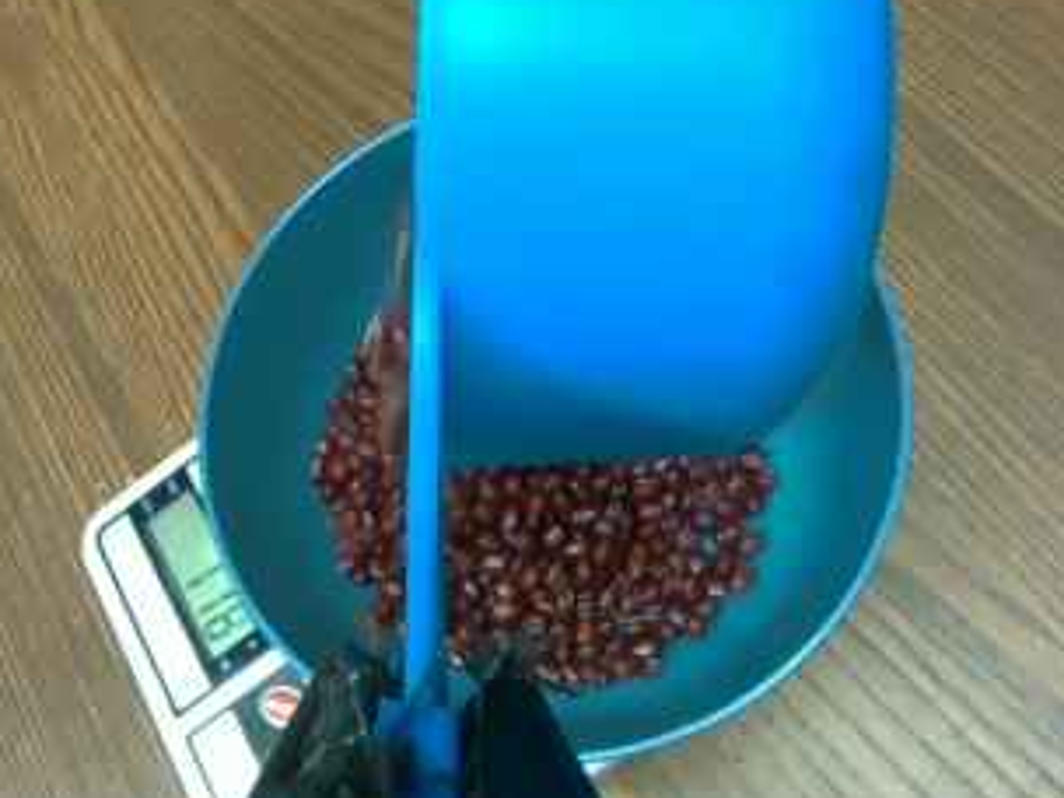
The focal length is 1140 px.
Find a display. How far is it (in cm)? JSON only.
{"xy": [173, 540], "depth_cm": 36.1}
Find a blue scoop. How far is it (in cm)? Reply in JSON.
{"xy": [656, 5], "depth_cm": 9.8}
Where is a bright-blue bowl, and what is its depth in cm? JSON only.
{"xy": [313, 281], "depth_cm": 31.7}
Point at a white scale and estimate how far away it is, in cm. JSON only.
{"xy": [211, 673], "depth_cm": 34.1}
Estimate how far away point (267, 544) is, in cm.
28.4
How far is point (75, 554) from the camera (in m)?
0.384
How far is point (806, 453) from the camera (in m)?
0.298
